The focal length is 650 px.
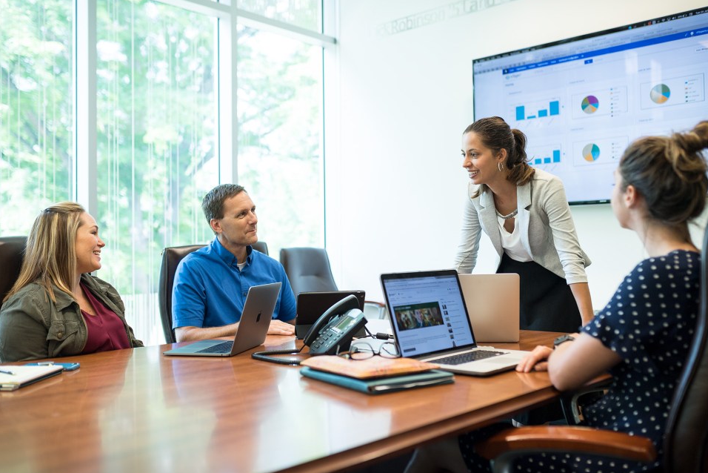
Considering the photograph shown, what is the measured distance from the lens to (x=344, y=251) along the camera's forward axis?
529 centimetres

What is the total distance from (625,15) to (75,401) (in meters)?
3.38

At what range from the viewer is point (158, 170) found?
428 centimetres

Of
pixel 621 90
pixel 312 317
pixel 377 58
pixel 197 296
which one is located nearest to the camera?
pixel 312 317

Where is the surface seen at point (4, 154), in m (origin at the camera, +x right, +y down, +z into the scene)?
(-1.92, -0.45, 3.56)

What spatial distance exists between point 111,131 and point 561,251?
285cm

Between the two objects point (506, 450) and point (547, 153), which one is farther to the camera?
point (547, 153)

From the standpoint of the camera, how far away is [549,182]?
2585 mm

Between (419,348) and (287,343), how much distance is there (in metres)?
0.57

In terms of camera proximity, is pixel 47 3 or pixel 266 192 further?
pixel 266 192

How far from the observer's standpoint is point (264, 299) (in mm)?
2082

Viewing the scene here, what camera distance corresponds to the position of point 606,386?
1.66 meters

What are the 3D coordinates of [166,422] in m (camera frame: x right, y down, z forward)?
(-0.36, 0.35, 1.23)

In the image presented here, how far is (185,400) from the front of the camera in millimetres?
1412

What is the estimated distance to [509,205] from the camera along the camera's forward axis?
106 inches

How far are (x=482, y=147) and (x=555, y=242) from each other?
0.47 metres

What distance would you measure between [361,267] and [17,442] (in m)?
4.04

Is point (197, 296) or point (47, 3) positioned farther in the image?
point (47, 3)

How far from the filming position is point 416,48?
4651 mm

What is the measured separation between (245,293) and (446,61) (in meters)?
2.42

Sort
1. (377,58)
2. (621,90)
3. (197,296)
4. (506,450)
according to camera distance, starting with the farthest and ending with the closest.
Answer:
(377,58), (621,90), (197,296), (506,450)

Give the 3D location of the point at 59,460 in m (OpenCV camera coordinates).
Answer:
(-0.46, 0.35, 1.02)

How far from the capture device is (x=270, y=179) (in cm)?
504
